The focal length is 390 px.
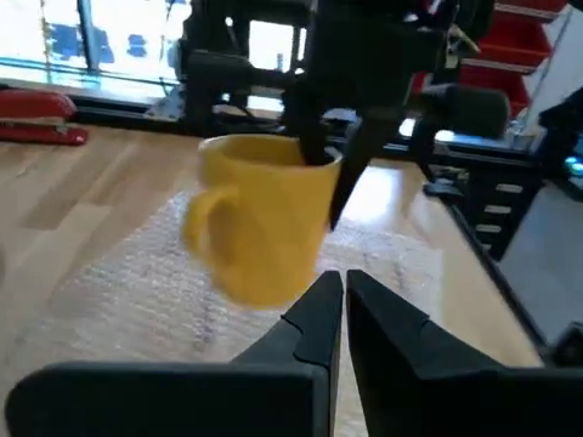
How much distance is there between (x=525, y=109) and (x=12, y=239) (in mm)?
3596

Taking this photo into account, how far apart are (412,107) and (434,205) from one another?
1.123ft

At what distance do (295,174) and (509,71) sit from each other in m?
3.380

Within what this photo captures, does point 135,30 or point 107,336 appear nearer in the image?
point 107,336

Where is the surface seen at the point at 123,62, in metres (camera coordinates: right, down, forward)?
(-1.186, -1.103, 2.828)

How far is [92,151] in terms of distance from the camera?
570 mm

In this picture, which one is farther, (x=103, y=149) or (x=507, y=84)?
(x=507, y=84)

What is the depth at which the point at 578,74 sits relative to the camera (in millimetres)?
2827

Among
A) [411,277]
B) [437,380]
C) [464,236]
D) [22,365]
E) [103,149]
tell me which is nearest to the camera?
[437,380]

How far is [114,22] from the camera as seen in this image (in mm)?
2704

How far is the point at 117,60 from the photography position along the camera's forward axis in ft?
9.247

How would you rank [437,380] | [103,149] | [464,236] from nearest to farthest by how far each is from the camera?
[437,380]
[464,236]
[103,149]

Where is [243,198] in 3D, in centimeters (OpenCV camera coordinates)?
(-2.7, -1.1, 22.7)

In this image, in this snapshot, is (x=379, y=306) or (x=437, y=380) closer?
(x=437, y=380)

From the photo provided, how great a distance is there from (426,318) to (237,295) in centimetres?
20.3

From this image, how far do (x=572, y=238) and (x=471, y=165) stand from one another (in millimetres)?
1862

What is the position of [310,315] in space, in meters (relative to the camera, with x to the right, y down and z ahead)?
(0.004, 0.019, 0.076)

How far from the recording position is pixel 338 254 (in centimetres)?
42.3

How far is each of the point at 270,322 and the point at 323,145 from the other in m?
0.162

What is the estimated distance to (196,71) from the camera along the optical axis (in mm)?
227

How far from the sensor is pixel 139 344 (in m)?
0.297

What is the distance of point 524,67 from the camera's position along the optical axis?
9.425 feet

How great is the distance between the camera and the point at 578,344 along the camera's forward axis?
0.936 feet
